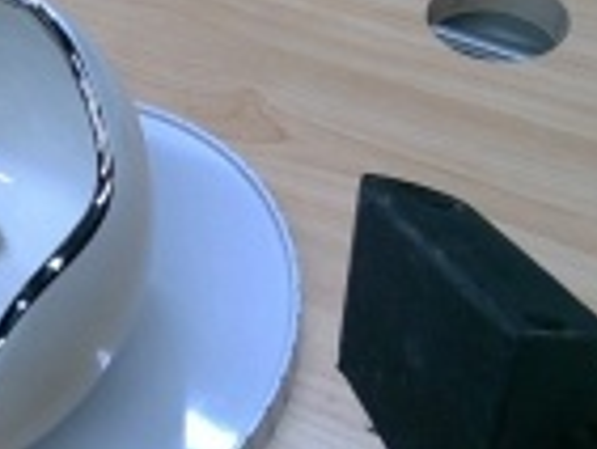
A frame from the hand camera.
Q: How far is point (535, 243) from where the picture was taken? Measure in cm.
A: 29.9 cm.
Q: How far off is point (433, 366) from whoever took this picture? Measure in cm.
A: 9.1 cm.
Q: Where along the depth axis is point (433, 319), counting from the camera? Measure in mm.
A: 90 mm.
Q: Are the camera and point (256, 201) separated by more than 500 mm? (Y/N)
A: N.
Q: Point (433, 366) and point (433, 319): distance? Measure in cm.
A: 0.4 cm.
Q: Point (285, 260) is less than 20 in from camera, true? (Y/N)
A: Y.
